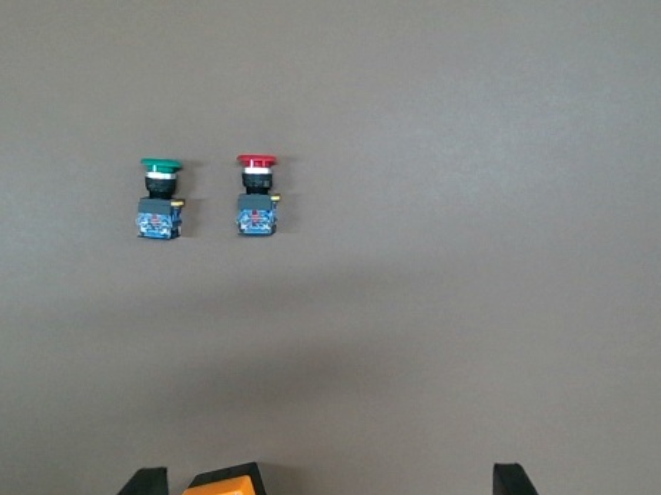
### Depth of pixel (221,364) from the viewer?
About 58.9 centimetres

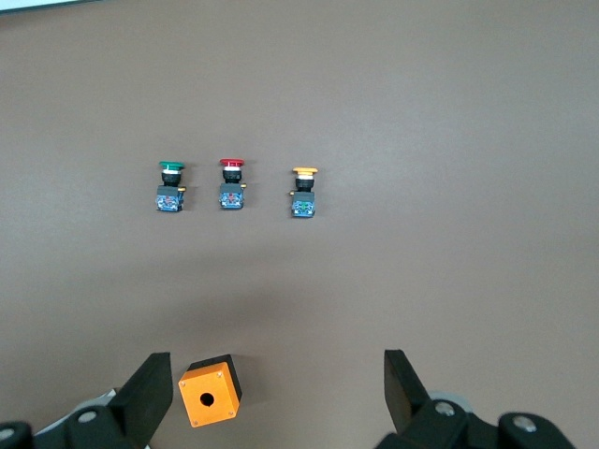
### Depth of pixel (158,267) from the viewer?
About 60.4 centimetres

